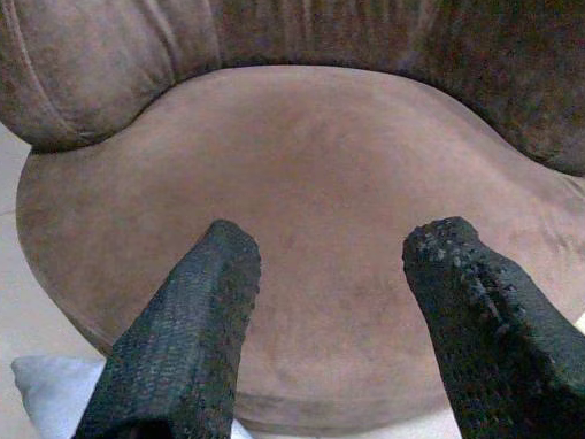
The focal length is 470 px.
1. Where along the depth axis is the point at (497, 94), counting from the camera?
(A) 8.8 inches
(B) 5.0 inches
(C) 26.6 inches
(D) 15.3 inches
(C)
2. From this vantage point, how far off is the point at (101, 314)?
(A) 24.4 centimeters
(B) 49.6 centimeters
(B)
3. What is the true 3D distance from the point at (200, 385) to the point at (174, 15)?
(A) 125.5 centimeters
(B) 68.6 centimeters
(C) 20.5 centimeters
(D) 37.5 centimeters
(B)
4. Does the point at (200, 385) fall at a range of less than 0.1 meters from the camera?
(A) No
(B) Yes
(B)
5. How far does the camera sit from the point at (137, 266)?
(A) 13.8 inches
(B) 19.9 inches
(B)
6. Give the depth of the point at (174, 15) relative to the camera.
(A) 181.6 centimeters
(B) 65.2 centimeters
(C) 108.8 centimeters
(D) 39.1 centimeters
(B)
